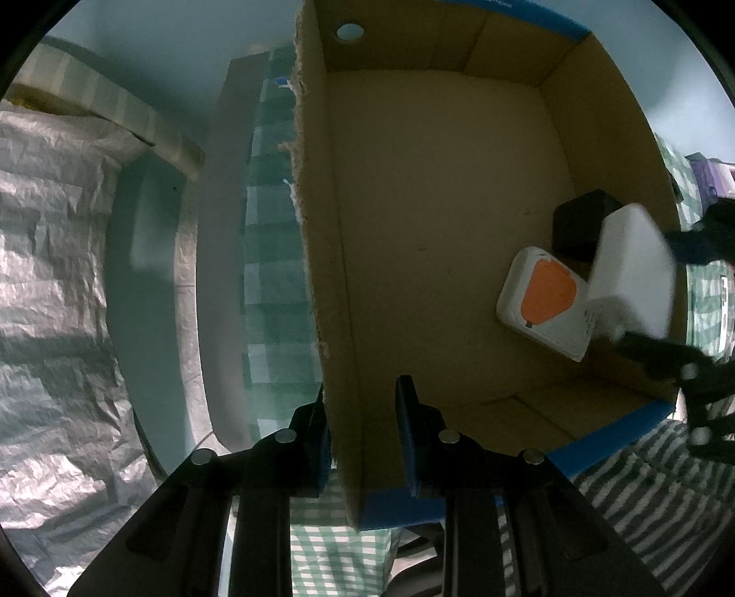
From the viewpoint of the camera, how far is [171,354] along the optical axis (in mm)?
459

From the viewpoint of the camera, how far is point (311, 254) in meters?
0.090

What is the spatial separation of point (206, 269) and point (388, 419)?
0.596 feet

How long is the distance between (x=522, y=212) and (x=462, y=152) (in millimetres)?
69

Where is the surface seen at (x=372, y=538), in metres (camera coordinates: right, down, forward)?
(0.017, 0.595, 0.545)

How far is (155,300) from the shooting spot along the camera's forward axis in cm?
40.7

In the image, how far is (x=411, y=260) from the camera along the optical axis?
195 mm

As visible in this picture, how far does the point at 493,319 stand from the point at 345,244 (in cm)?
12.3

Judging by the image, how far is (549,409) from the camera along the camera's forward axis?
16.1cm

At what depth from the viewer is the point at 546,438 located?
13.1 centimetres

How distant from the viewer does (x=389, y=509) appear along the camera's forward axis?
10.6cm

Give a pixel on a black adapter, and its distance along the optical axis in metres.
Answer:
(579, 225), 0.161 metres

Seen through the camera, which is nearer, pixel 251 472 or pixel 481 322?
pixel 251 472

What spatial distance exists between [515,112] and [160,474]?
0.527 meters

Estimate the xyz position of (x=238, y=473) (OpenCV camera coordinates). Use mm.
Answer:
(-37, 48, 65)

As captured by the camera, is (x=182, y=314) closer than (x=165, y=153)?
No

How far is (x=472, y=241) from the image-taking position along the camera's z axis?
0.195m

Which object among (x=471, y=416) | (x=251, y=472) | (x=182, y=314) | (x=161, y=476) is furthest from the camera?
(x=182, y=314)
